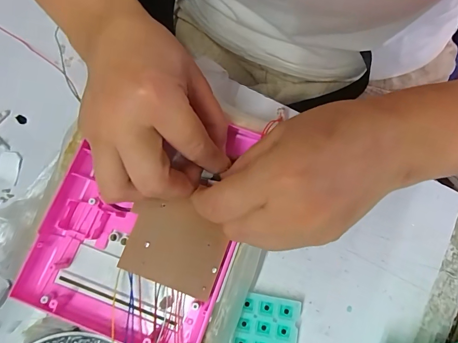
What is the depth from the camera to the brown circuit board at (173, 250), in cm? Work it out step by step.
Edge pixels: (133, 207), (228, 245)
True span across the view ~ 7.1 cm
Apparent span = sqrt((228 - 133)**2 + (245 - 207)**2) = 102 px
Focal length ~ 330 px
Depth = focal length * true span / apparent span = 330 * 7.1 / 102 = 23.0 cm
